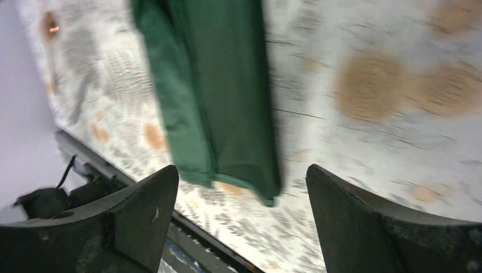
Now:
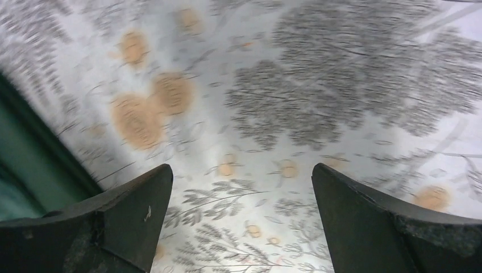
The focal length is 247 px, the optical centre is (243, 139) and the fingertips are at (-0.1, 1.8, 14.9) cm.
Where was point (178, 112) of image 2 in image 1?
[435, 112]
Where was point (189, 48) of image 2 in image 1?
out of view
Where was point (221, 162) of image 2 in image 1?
[426, 186]
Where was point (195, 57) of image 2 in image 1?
out of view
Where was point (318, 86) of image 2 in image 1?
out of view
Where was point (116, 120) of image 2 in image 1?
[346, 71]
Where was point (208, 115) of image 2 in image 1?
[472, 139]
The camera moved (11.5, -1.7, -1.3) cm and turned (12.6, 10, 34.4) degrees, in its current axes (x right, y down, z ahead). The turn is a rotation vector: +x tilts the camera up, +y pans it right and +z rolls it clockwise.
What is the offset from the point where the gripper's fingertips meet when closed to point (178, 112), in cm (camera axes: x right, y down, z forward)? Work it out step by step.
Same point in image 1: (435, 112)
Lens distortion: small
Without the rotation = (435, 112) rotated by (-12.6, -10, -34.4) degrees = (343, 85)
Shift in x = 343 − 178 = 165 px
Pixels from centre = 343 − 243 = 100 px
Depth = (focal length × move right − pixels from centre × move ahead) / shift = (247 × 11.5 − 100 × (-1.3)) / 165 = (2840.5 − (-130)) / 165 = 2970.5 / 165 = 18.0 cm
Right of the camera = (x − centre x) × depth / focal length = (178 − 243) × 18.0 / 247 = -4.7 cm
Down from the camera = (y − centre y) × depth / focal length = (112 − 139) × 18.0 / 247 = -2.0 cm
From the fingertips = (right, down, depth) − fingertips = (-4.7, -2.0, 18.0) − (-0.1, 1.8, 14.9) = (-4.6, -3.8, 3.1) cm
If I closed now, would that point be between the fingertips? no
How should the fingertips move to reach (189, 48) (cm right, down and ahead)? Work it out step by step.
Same point in image 1: out of view, so can't triangulate
Estimated depth ≈ 15.7 cm
Right of the camera = (x − centre x) × depth / focal length = (189 − 243) × 15.7 / 247 = -3.4 cm
Down from the camera = (y − centre y) × depth / focal length = (48 − 139) × 15.7 / 247 = -5.8 cm
From the fingertips = (right, down, depth) − fingertips = (-3.4, -5.8, 15.7) − (-0.1, 1.8, 14.9) = (-3.3, -7.6, 0.8) cm
If I closed now, would that point be between the fingertips? no
